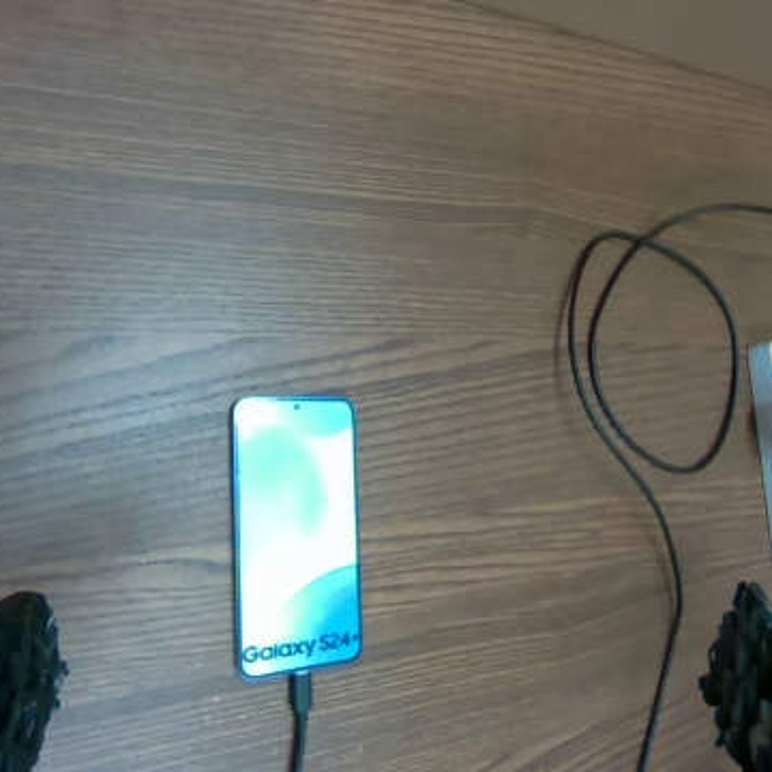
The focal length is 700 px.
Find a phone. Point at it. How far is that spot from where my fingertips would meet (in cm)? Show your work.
Where the fingertips would meet: at (391, 634), depth ~ 9.5 cm
Phone: at (299, 599), depth ~ 40.4 cm
Ahead = object depth - fingertip depth = 40.4 - 9.5 = 30.9 cm
Right of the fingertips ~ -5.7 cm
Down from the fingertips ~ 8.9 cm
Straight-line distance = sqrt(ahead**2 + right**2 + down**2) = sqrt(30.9**2 + (-5.7)**2 + 8.9**2) = 32.7 cm
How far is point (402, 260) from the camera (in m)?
0.471
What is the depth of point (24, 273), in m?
0.362
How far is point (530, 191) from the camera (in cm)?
53.1
